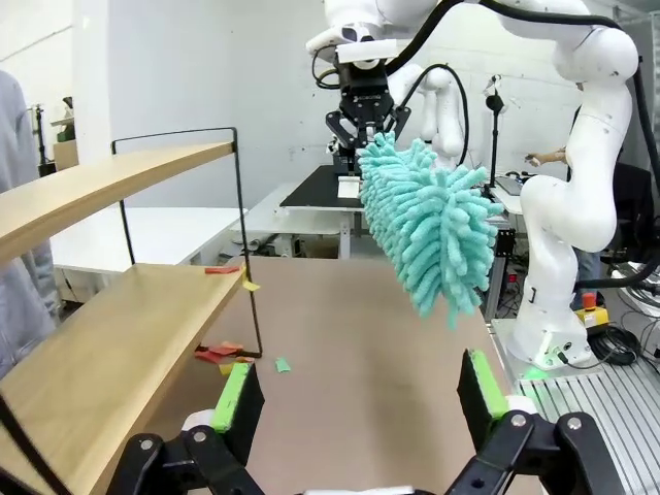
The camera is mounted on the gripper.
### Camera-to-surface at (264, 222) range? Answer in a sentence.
The z-distance from the camera to the surface at (264, 222) is 1.96 m.

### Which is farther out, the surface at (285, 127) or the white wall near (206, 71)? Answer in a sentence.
Between the surface at (285, 127) and the white wall near (206, 71), the more distant from the lens is the surface at (285, 127).

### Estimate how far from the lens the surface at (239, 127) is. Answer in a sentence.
From where the picture was taken, the surface at (239, 127) is about 3.36 m away.

